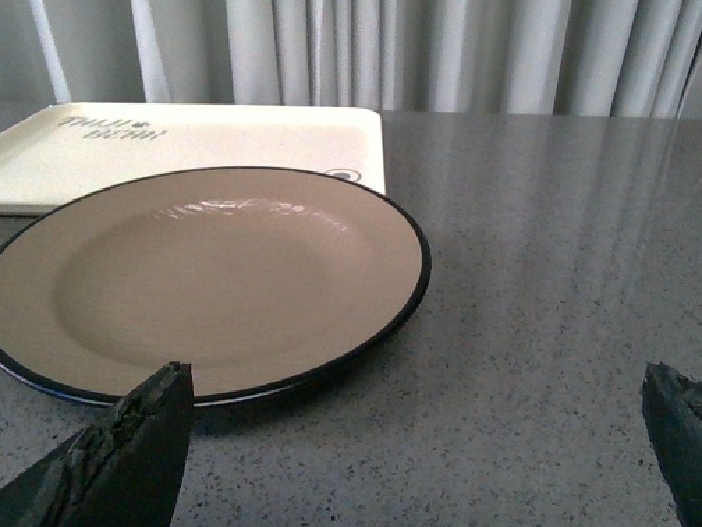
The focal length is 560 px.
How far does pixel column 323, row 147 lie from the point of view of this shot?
I'd estimate 57.1 centimeters.
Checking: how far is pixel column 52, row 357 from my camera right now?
Estimated at 22.8 centimeters.
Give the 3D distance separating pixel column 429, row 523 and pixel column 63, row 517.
Close to 17.8 centimeters.
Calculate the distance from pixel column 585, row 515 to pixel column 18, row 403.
roughly 25.8 centimeters
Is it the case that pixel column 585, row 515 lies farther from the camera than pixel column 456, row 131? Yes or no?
No
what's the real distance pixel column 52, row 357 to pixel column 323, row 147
The distance is about 38.9 centimeters.
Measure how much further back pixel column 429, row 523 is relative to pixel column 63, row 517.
15.0 centimeters behind.
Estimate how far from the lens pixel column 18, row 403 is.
Around 26.7 centimeters.
